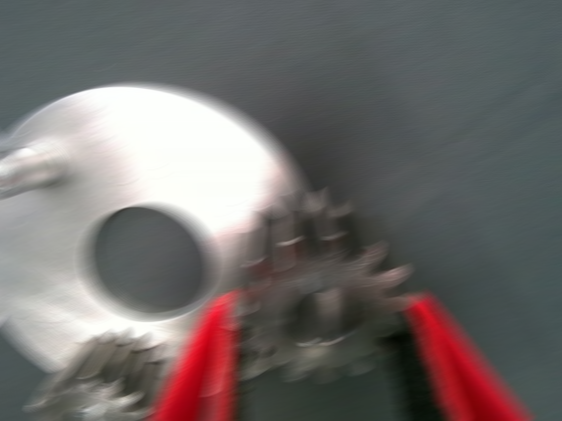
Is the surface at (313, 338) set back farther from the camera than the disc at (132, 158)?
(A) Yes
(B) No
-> (B)
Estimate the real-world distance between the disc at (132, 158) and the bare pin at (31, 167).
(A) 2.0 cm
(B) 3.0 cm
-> (B)
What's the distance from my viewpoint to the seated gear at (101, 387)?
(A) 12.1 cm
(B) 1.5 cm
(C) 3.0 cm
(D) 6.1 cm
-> (A)
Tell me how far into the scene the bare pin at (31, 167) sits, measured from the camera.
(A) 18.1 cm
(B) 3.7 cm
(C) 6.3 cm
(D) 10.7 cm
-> (D)
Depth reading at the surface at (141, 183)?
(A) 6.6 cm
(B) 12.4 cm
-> (B)
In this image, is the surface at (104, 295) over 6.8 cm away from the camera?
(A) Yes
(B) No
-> (A)
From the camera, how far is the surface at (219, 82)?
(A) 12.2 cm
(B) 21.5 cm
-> (A)
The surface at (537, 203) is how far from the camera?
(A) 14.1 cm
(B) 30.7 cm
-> (A)
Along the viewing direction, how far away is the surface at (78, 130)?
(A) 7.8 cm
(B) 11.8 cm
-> (B)
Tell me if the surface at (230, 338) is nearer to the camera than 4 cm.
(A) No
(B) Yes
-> (A)
